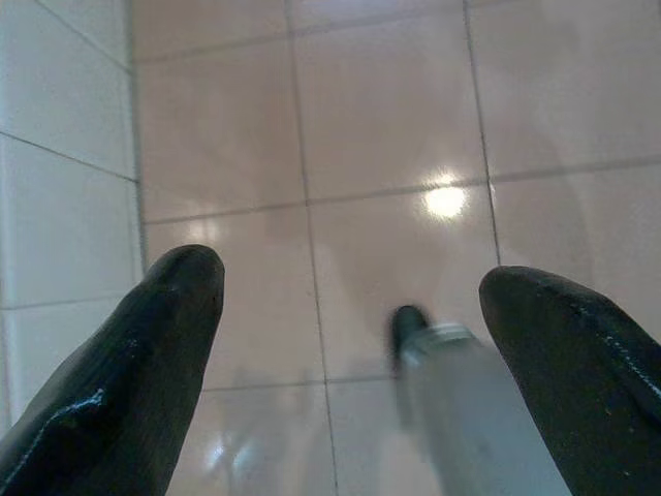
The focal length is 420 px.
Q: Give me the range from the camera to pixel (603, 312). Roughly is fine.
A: 70 mm
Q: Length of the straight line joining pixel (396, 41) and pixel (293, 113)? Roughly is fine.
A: 201 mm
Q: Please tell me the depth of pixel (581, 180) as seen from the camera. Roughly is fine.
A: 635 mm
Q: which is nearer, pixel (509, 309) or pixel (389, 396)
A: pixel (509, 309)
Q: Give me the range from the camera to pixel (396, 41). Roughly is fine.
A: 680 mm
